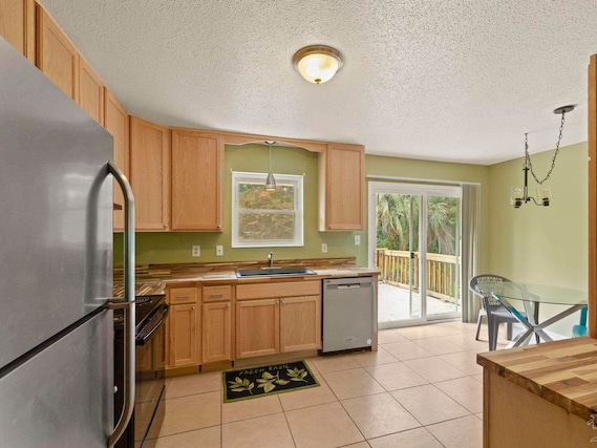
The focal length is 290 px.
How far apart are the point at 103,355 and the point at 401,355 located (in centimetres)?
317

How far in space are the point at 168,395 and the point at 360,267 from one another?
2.58 meters

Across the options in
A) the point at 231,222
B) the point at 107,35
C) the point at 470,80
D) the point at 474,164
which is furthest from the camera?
the point at 474,164

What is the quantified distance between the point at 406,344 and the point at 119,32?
3.95 m

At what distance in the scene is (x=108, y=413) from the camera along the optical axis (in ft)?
2.94

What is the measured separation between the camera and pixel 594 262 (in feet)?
3.60

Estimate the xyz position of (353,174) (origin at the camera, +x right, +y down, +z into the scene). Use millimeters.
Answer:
(702, -626, 3705)

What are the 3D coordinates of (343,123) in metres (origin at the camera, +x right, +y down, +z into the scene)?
(0.46, -1.01, 2.94)

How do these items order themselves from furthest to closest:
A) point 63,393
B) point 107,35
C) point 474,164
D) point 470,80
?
point 474,164 → point 470,80 → point 107,35 → point 63,393

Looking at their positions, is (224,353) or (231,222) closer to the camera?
(224,353)

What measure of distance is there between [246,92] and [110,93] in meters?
1.03

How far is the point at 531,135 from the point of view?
10.4 ft

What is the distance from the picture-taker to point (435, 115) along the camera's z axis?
8.83ft

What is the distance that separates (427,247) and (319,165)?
211 cm

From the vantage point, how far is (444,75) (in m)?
1.97

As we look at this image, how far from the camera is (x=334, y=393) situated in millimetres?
2524

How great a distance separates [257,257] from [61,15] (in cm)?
267

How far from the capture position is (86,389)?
0.77 metres

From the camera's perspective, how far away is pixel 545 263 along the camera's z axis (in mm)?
3749

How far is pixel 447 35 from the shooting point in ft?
5.14

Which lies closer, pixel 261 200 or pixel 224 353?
pixel 224 353

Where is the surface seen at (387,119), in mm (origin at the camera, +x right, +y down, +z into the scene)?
(866, -1011, 2797)

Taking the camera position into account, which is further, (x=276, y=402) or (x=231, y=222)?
(x=231, y=222)
